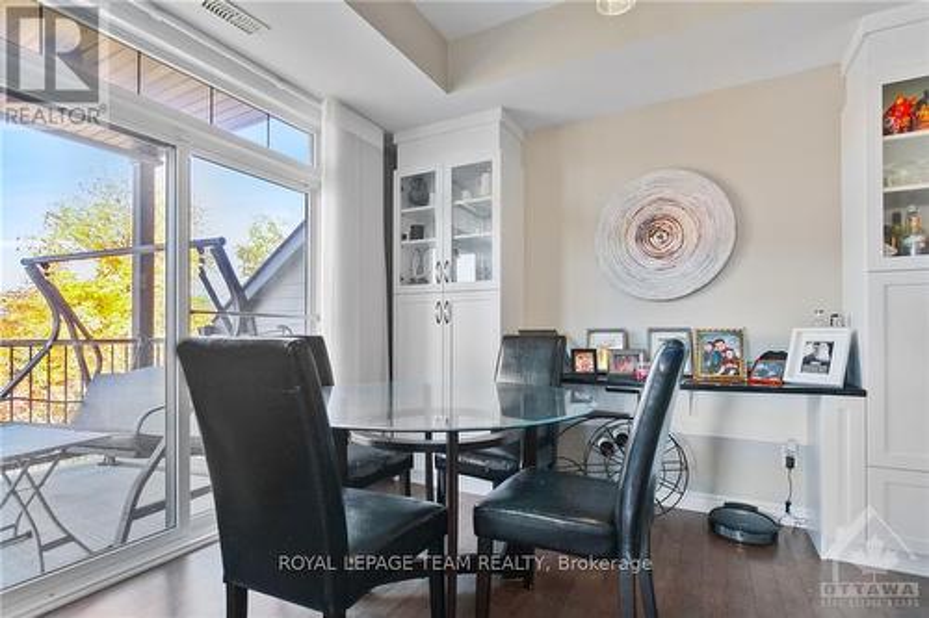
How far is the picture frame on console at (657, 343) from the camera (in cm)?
291.8
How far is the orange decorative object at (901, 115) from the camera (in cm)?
216.2
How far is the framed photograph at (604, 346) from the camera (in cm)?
304.7
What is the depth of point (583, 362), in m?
2.986
